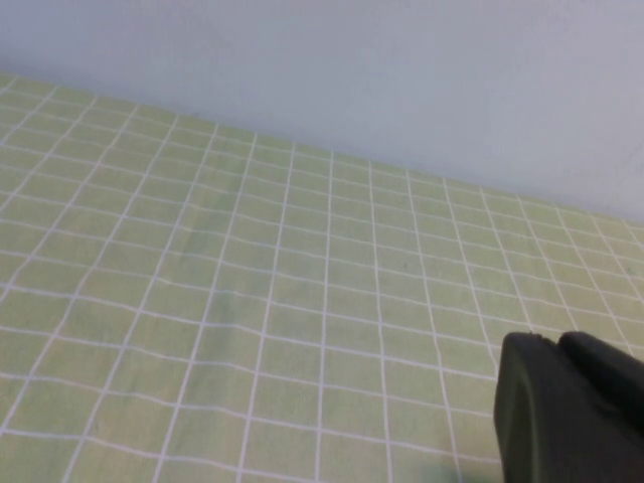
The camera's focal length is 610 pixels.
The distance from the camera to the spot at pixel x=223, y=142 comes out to 723 millimetres.
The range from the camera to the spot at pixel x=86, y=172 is 608 millimetres.
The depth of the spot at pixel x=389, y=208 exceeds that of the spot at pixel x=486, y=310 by 114 millimetres.
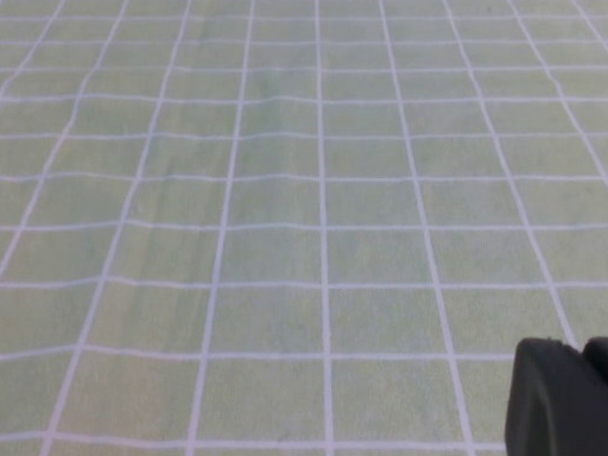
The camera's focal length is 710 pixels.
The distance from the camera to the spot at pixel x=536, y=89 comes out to 445 millimetres.
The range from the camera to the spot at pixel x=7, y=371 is 277 millimetres.
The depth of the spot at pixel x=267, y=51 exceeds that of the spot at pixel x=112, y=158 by 97 millimetres.
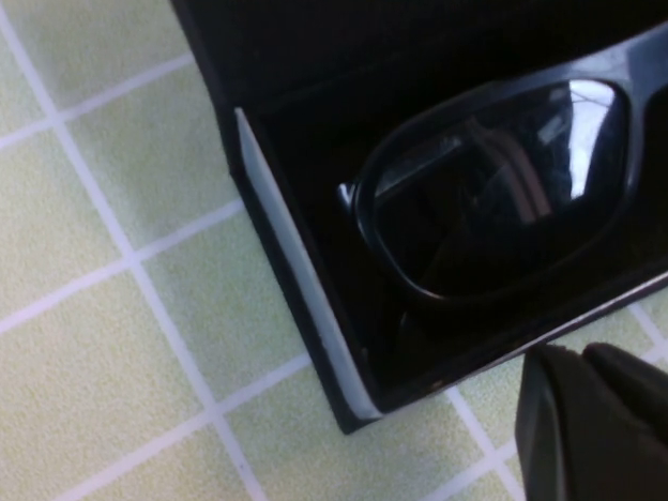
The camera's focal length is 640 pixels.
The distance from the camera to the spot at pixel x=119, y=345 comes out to 148 millimetres.
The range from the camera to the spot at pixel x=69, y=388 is 145 millimetres.
